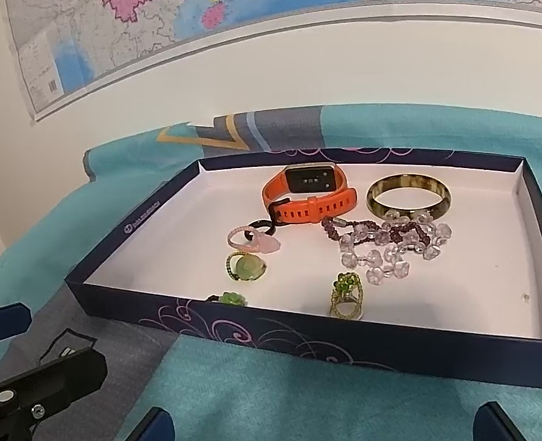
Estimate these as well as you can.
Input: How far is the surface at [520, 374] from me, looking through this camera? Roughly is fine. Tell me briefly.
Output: Along the camera's viewing axis, the surface at [520, 374] is 0.11m out.
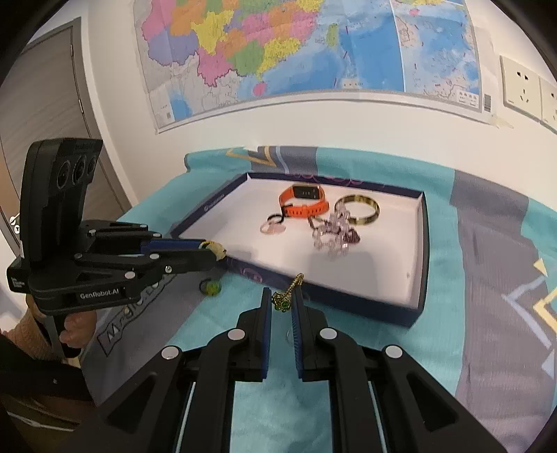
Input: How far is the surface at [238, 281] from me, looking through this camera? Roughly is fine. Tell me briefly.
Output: Along the camera's viewing axis, the surface at [238, 281] is 0.22m out.
